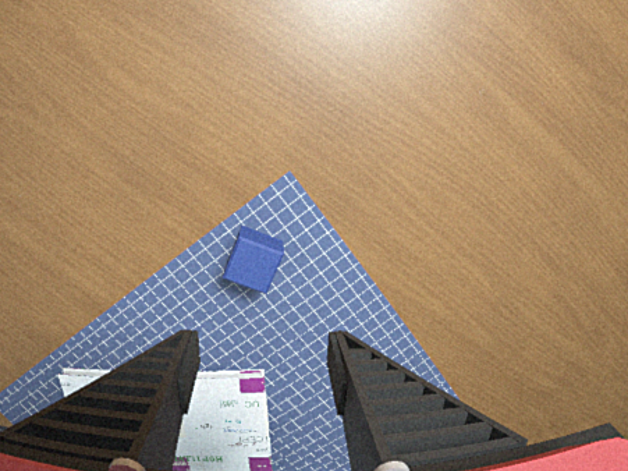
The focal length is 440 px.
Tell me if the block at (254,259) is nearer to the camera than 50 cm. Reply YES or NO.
YES
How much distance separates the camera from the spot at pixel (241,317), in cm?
Around 27.6 cm.
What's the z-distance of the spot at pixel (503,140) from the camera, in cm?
I'd estimate 26.3 cm.
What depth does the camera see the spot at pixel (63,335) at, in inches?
About 10.6 in from the camera.
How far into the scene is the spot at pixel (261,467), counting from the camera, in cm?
Looks like 30.3 cm.
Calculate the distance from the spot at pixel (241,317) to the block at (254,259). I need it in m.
Around 0.056 m.
